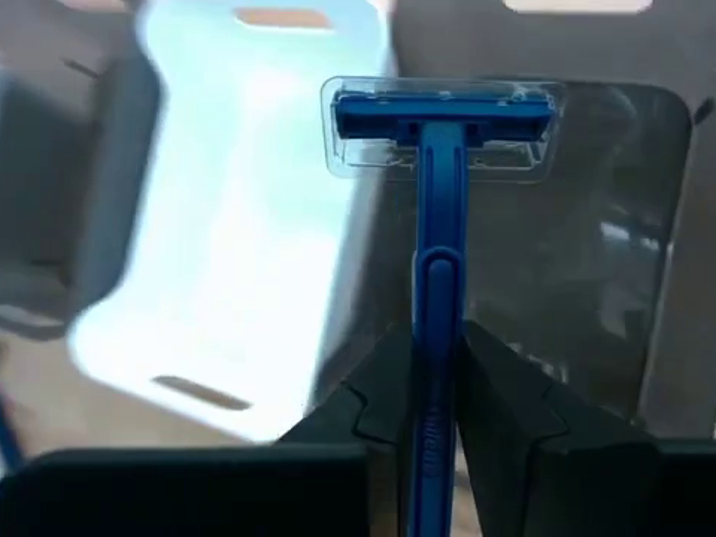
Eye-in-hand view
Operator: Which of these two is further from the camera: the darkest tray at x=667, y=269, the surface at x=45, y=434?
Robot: Looks like the surface at x=45, y=434.
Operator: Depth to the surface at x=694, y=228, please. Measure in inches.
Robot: The surface at x=694, y=228 sits about 8.4 in away.
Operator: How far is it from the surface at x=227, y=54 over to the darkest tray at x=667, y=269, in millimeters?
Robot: Just about 261 mm.
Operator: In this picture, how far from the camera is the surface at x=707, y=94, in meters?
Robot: About 0.215 m.
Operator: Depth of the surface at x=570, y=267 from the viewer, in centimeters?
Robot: Approximately 23.5 cm.
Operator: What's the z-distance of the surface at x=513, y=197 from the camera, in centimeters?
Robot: It's 24.9 cm away.
